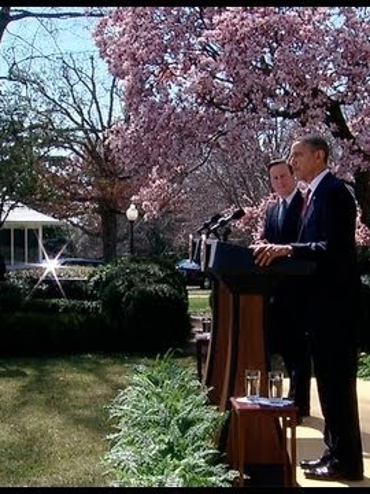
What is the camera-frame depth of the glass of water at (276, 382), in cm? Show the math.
Opposite edges: (275, 370), (275, 398)
Real size parallel to the image plane ≈ 14.3 cm
Size in the image = 398 - 370 = 28 px
Focal length ≈ 810 px
Distance = focal length · real size / size in the image = 810 · 14.3 / 28 = 413.7 cm
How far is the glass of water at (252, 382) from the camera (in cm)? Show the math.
Opposite edges: (252, 370), (253, 396)
Real size parallel to the image plane ≈ 13.7 cm
Size in the image = √((253 - 252)² + (396 - 370)²) = 26 px
Distance = focal length · real size / size in the image = 810 · 13.7 / 26 = 426.8 cm
